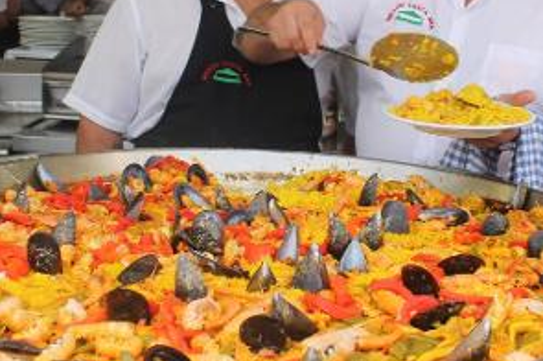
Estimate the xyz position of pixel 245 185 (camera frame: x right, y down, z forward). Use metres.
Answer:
(-0.06, 0.01, 2.35)

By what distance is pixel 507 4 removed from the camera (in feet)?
9.08

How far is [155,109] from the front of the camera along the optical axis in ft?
10.0

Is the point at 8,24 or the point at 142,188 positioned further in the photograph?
the point at 8,24

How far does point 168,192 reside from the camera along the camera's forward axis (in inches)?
85.4

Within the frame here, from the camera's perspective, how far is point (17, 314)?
4.74ft

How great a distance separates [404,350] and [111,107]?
1.90 metres

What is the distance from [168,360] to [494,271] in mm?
690

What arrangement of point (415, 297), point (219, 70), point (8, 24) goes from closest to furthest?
point (415, 297)
point (219, 70)
point (8, 24)

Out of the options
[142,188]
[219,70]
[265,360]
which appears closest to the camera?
[265,360]

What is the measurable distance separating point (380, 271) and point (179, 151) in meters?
0.84

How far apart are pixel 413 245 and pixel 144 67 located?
1442 mm

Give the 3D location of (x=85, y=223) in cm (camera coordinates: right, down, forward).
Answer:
(-37, 9, 190)

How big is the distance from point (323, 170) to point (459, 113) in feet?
1.23

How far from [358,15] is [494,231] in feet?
4.25

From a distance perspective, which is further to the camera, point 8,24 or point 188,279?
point 8,24

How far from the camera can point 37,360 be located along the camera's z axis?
4.14 ft

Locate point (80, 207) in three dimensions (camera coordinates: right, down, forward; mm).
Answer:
(-412, 57, 2060)

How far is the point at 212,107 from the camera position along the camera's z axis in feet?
9.77

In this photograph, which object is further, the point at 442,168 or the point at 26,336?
the point at 442,168

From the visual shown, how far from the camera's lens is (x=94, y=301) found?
1.51 m

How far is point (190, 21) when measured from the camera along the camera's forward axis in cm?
299

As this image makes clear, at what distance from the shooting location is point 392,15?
9.57 feet
